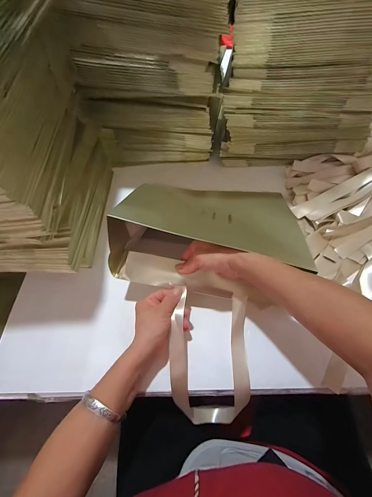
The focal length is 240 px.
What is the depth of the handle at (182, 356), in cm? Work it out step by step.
Edge pixels: (185, 287), (190, 420)
Physical span ≈ 21.4 cm
Span in the image = √((190 - 185)² + (420 - 287)²) = 133 px
Distance from the camera = focal length · physical span / span in the image = 240 · 21.4 / 133 = 38.6 cm
